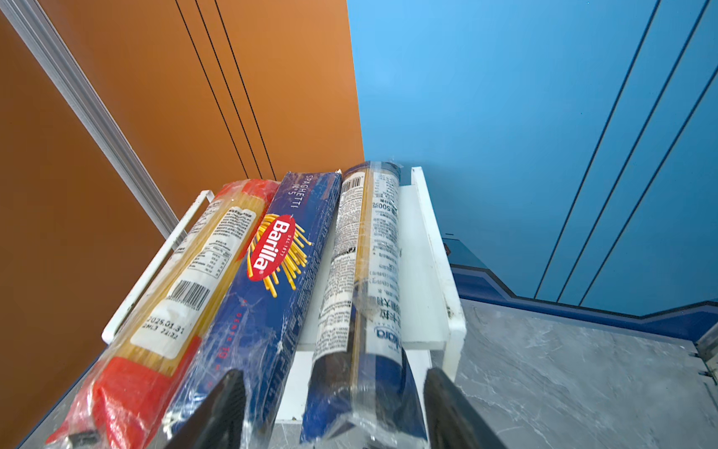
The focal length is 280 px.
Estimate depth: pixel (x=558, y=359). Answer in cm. The depth is 52.3 cm.
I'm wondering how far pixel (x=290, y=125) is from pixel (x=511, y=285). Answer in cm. Roughly 52.1 cm.
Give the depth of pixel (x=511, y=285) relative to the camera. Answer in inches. The depth is 23.3 in.
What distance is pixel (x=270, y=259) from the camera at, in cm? Close to 23.7 cm.
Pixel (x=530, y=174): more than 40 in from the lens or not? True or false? false
